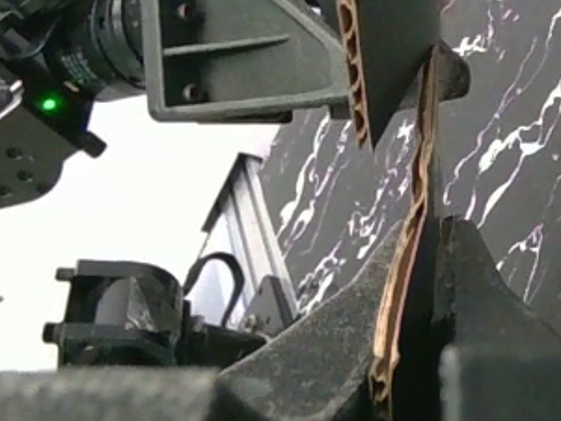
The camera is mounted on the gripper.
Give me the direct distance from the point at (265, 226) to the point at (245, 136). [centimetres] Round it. 14
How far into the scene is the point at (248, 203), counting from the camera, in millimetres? 794
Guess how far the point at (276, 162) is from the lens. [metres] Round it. 0.75
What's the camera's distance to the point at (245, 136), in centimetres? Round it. 83
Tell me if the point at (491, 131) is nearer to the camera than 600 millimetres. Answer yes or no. Yes.
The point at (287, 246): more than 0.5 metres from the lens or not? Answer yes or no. Yes.
